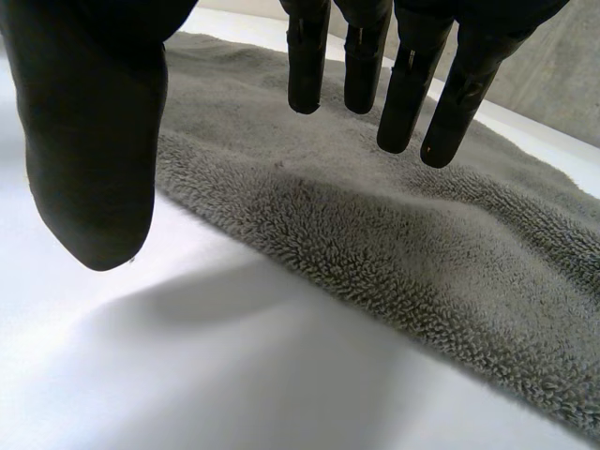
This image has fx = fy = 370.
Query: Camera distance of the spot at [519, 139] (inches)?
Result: 21.4
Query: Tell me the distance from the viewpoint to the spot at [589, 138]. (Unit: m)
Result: 0.585
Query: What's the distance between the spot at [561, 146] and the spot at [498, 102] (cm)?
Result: 15.8
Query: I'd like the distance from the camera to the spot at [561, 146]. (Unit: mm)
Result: 551
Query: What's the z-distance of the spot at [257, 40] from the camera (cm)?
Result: 63.3
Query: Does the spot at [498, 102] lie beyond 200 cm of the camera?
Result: no
